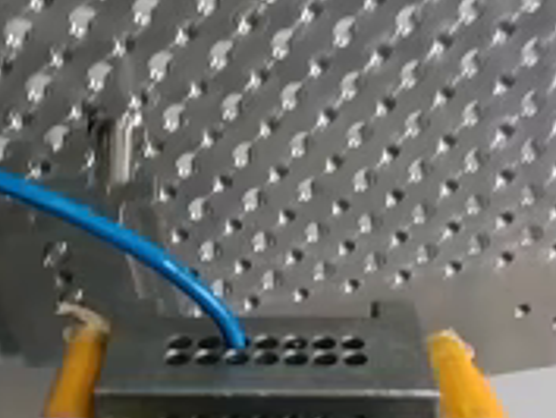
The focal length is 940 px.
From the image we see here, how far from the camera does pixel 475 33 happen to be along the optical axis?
1.004 ft

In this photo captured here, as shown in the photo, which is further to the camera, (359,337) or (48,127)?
(48,127)

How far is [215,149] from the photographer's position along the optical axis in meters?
0.323

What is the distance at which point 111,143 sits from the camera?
303mm

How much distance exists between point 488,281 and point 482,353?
0.136 ft

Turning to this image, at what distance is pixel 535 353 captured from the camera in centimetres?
40.2

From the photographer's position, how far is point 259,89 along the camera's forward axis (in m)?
0.311

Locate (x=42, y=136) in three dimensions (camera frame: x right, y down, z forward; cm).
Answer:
(-7.8, -2.4, 31.3)

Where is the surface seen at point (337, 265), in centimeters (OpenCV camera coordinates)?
(2.3, 2.2, 36.1)

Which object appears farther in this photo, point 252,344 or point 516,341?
point 516,341

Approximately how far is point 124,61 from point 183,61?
19 millimetres

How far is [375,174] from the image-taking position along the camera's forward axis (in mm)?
337

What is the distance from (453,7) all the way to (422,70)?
0.023 meters

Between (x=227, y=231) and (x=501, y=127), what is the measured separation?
10.4 cm

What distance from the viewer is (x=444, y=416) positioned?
0.422ft

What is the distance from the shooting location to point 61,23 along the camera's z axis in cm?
29.0

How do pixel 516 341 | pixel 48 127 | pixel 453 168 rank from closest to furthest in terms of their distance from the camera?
pixel 48 127, pixel 453 168, pixel 516 341

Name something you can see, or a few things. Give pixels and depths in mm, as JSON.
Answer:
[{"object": "thin post", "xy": [124, 146], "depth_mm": 301}, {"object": "grey metal connector", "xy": [268, 410], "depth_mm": 123}]
